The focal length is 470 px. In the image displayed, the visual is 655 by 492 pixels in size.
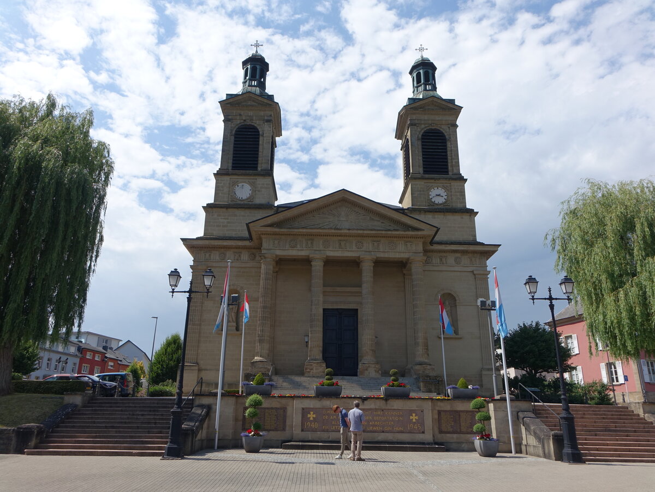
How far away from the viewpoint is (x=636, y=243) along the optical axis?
20562mm

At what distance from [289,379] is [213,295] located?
8087mm

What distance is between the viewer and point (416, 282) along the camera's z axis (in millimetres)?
26812

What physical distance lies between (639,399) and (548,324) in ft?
71.8

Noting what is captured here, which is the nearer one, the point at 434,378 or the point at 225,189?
the point at 434,378

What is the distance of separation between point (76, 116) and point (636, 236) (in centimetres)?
2671

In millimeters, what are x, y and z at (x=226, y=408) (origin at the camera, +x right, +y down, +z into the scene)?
(-3667, 5913, 17281)

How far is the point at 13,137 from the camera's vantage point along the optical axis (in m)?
20.7

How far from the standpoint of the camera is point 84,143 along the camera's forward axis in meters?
22.5

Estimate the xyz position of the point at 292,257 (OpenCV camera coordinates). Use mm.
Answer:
(-2058, 686, 27750)

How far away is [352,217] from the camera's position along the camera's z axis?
28.3 m

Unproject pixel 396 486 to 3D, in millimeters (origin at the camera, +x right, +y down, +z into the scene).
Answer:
(1431, 4983, 9836)

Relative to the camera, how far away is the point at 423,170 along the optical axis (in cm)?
3325

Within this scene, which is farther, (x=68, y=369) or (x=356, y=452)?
(x=68, y=369)

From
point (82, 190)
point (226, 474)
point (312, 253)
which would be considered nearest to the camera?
point (226, 474)

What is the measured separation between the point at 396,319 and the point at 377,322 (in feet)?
3.75

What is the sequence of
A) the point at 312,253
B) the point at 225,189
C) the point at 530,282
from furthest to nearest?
the point at 225,189, the point at 312,253, the point at 530,282

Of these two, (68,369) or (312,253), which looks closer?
(312,253)

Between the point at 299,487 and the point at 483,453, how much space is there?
26.9 ft

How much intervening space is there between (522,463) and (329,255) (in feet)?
51.3

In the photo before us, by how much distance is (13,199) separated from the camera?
19.8 m

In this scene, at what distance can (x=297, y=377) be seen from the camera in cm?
2375

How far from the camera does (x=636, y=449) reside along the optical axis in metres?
15.9
